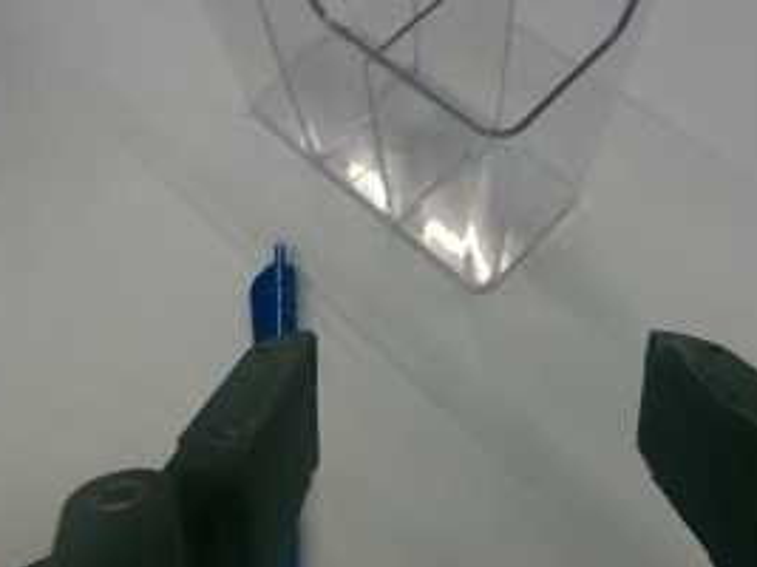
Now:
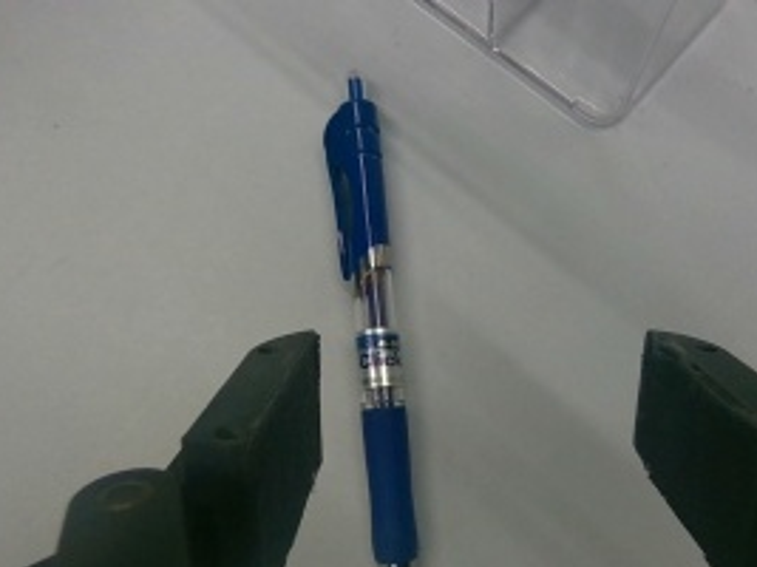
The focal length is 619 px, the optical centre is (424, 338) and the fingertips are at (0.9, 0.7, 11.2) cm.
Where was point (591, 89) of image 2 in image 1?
[472, 261]
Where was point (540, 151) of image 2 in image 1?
[427, 310]
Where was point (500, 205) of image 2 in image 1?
[392, 353]
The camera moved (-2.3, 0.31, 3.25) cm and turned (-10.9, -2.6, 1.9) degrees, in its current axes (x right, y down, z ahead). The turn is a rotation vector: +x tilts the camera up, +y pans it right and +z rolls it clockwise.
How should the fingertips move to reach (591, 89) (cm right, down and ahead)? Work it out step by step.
In image 1: (472, 261)
Lens distortion: small
With the camera's turn undone = (472, 261) rotated by (10.9, 2.6, -1.9) degrees = (498, 134)
Shift in x = 498 - 591 = -93 px
Pixels from centre = 498 - 424 = 74 px
Depth = (focal length · move right - pixels from centre · move ahead) / shift = (619 · (-2.3) - 74 · 3.25) / (-93) = (-1423.7 - 240.5) / (-93) = -1664.2 / (-93) = 17.9 cm
Right of the camera = (x - centre x) · depth / focal length = (591 - 424) · 17.9 / 619 = 4.8 cm
Down from the camera = (y - centre y) · depth / focal length = (89 - 338) · 17.9 / 619 = -7.2 cm
Offset = (right, down, depth) - fingertips = (4.8, -7.2, 17.9) - (0.9, 0.7, 11.2) = (3.9, -7.9, 6.7) cm
Between the fingers? no
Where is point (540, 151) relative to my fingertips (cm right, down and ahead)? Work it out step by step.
In image 1: (427, 310)
Lens distortion: small
With the camera's turn undone = (427, 310) rotated by (10.9, 2.6, -1.9) degrees = (453, 189)
Shift in x = 453 - 540 = -87 px
Pixels from centre = 453 - 424 = 29 px
Depth = (focal length · move right - pixels from centre · move ahead) / shift = (619 · (-2.3) - 29 · 3.25) / (-87) = (-1423.7 - 94.25) / (-87) = -1517.95 / (-87) = 17.4 cm
Right of the camera = (x - centre x) · depth / focal length = (540 - 424) · 17.4 / 619 = 3.3 cm
Down from the camera = (y - centre y) · depth / focal length = (151 - 338) · 17.4 / 619 = -5.3 cm
Offset = (right, down, depth) - fingertips = (3.3, -5.3, 17.4) - (0.9, 0.7, 11.2) = (2.4, -6.0, 6.2) cm
Between the fingers? no
